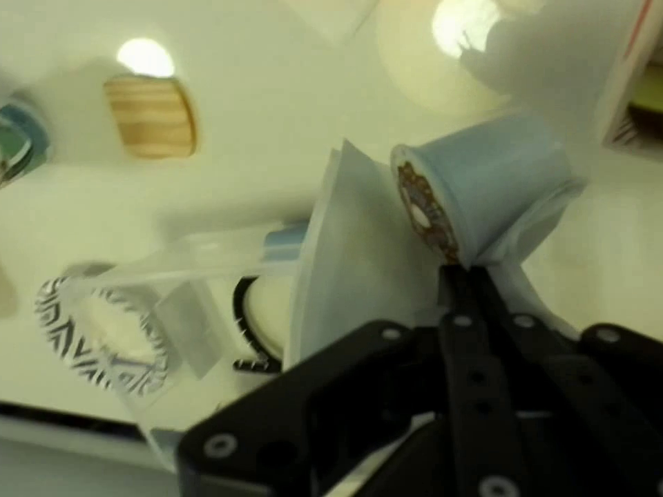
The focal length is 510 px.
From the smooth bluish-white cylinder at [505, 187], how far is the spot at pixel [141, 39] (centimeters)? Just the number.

32.3

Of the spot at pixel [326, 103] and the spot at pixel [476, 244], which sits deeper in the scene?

spot at pixel [326, 103]

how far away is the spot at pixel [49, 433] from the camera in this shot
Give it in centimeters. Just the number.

69.2

